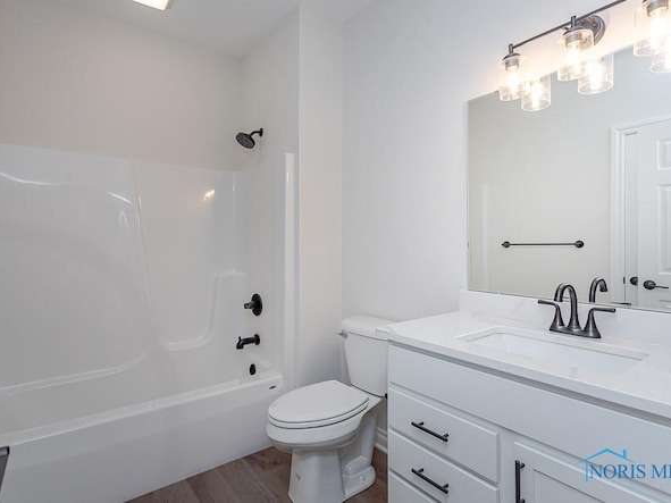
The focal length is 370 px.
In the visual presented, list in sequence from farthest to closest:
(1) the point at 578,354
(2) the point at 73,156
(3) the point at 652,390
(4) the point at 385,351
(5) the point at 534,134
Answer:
(2) the point at 73,156, (4) the point at 385,351, (5) the point at 534,134, (1) the point at 578,354, (3) the point at 652,390

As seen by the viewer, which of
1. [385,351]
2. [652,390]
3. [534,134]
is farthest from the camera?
[385,351]

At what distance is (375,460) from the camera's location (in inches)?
77.3

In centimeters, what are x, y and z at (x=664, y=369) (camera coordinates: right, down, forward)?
(79, 28, 86)

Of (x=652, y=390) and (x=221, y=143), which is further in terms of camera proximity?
(x=221, y=143)

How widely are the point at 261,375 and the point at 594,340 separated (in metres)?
1.66

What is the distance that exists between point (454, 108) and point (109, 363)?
2303mm

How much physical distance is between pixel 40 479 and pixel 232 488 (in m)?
0.75

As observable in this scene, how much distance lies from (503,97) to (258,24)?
1677mm

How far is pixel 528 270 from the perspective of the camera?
1.43 meters

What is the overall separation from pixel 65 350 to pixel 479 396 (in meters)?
2.13

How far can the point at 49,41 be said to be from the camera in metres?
2.15

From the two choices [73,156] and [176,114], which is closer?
[73,156]

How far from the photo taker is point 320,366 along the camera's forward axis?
2.22m

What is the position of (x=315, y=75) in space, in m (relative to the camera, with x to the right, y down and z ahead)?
(-0.12, -1.05, 2.19)

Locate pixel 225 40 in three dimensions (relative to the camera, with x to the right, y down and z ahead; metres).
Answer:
(-0.76, -1.46, 2.53)

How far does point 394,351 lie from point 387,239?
0.86 m

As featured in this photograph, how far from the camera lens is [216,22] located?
7.62ft

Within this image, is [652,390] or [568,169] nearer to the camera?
[652,390]

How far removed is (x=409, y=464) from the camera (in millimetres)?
1207

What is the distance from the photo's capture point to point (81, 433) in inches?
59.2

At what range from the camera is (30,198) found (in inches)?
78.9

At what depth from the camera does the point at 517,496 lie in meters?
0.90
